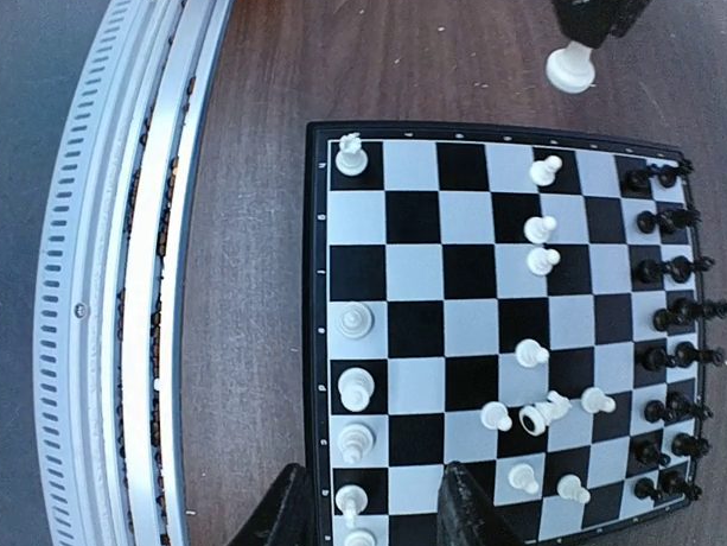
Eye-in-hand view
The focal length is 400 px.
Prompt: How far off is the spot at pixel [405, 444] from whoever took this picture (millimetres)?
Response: Depth: 211 millimetres.

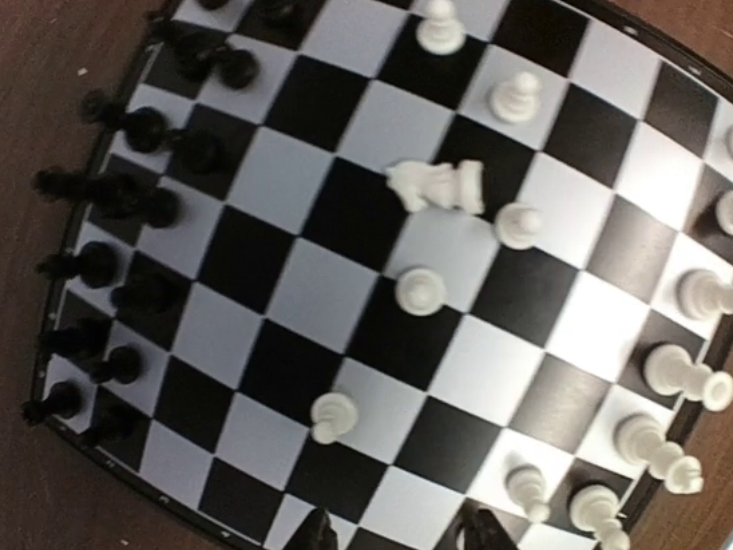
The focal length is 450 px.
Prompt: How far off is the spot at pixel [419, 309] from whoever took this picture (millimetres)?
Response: Depth: 149 millimetres.

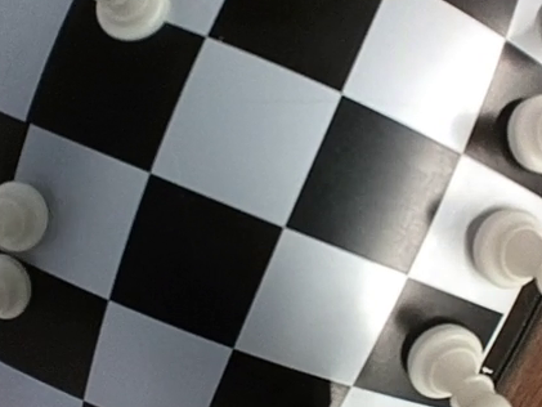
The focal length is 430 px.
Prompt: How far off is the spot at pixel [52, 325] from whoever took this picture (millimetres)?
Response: Depth: 96 millimetres.

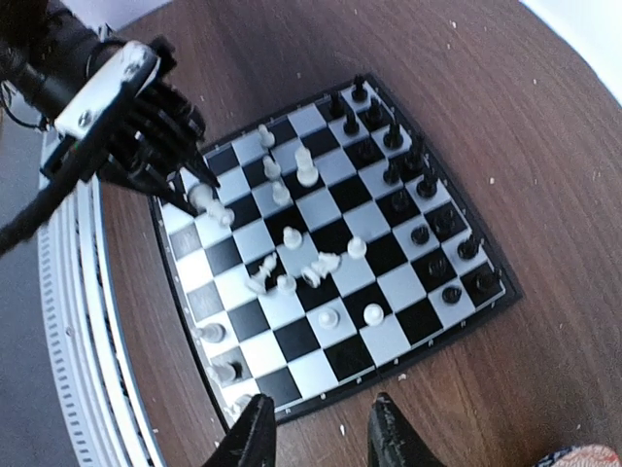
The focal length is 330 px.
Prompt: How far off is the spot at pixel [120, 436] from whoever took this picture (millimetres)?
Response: Depth: 261 millimetres.

